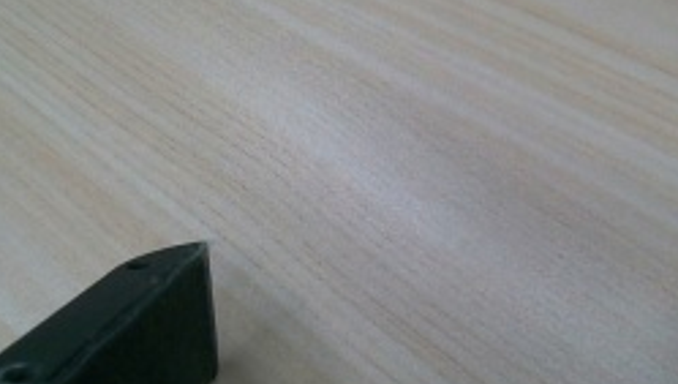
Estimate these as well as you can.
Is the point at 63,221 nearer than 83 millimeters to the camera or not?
no

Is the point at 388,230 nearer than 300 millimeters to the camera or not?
yes

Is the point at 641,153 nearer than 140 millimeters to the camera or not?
yes

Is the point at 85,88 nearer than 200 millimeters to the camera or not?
yes

